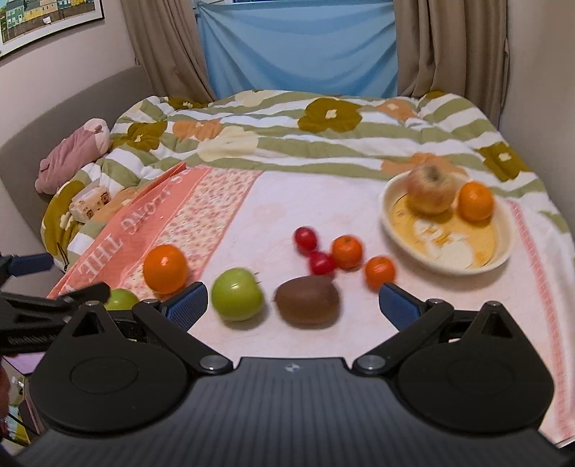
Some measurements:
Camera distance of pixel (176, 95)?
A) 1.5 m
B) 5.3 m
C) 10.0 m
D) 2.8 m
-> A
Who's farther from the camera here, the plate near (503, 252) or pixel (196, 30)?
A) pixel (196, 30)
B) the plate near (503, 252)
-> A
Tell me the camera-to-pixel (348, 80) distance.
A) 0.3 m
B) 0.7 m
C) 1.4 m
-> C
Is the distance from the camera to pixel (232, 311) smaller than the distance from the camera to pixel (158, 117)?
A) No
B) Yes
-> B
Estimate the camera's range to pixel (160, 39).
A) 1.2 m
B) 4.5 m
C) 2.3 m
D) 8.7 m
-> A
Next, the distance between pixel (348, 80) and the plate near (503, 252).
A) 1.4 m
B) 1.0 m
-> A
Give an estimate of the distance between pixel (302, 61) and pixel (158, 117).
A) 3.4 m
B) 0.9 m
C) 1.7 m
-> B
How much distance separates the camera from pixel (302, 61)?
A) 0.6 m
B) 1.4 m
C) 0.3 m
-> B
